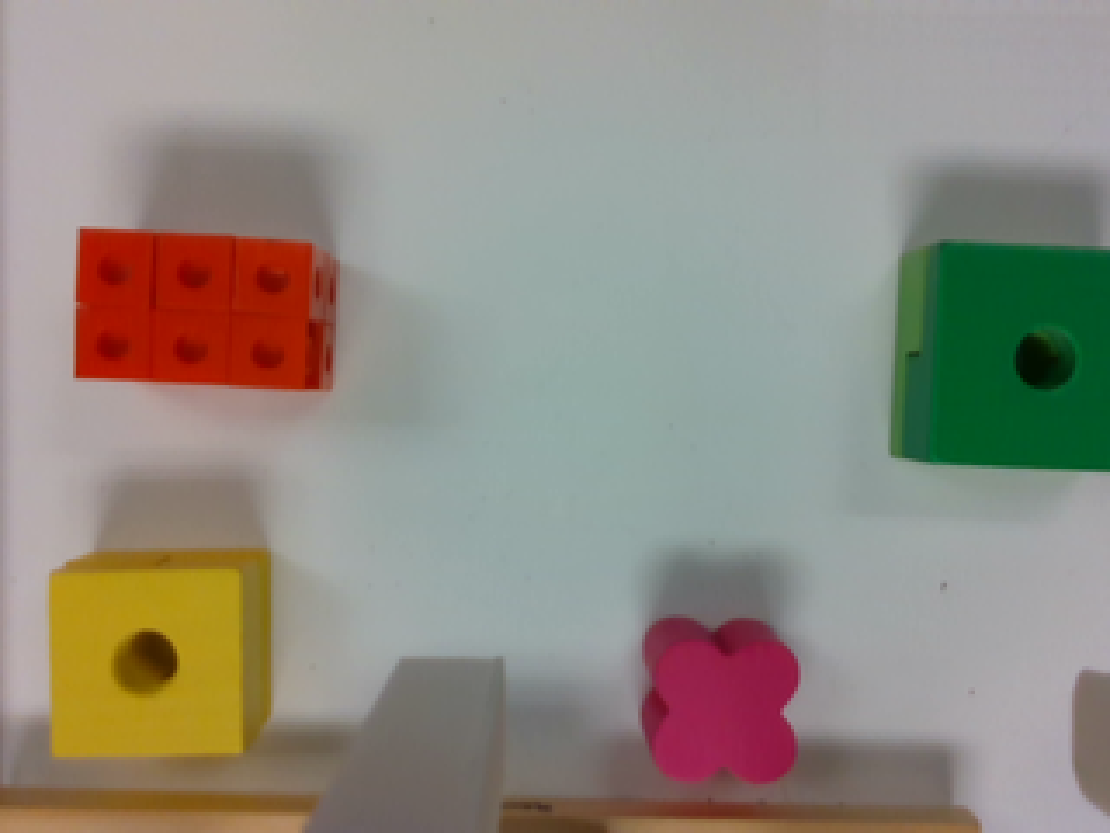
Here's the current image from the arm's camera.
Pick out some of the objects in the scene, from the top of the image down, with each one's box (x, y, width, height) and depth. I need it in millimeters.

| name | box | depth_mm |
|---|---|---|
| red block | [76, 229, 80, 80] | 270 |
| red block | [156, 233, 80, 79] | 271 |
| red block | [232, 239, 98, 80] | 273 |
| green cube block | [891, 243, 219, 226] | 287 |
| red block | [76, 305, 77, 73] | 271 |
| red block | [153, 309, 79, 76] | 273 |
| red block | [229, 316, 90, 73] | 274 |
| yellow cube block | [49, 552, 222, 205] | 298 |
| pink flower-shaped block | [642, 618, 159, 166] | 290 |

